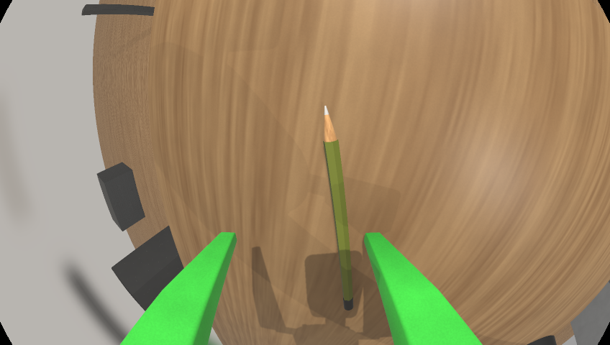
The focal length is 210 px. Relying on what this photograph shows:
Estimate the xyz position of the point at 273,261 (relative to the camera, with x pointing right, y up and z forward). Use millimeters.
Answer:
(-24, -69, 153)

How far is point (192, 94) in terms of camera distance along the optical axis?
12.3 centimetres

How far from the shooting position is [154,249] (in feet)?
3.448

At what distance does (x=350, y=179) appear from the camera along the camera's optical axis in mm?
104

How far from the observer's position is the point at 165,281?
988 millimetres

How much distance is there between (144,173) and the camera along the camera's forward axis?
2.022 metres

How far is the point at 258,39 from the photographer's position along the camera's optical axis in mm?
93

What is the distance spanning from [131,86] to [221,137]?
2.468 m

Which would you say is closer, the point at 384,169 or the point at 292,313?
the point at 384,169

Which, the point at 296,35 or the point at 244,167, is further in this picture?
the point at 244,167

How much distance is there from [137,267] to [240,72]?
139.6 centimetres

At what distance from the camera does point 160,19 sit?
0.110 meters

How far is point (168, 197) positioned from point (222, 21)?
172 mm

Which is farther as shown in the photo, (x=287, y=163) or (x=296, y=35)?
(x=287, y=163)

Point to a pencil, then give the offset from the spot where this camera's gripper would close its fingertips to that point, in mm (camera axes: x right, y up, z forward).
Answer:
(339, 208), offset (20, 17, -3)

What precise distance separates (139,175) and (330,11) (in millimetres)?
2912

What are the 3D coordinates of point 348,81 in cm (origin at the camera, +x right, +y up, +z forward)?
(1.9, 4.0, 8.6)

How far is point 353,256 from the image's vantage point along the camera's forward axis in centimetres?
12.2
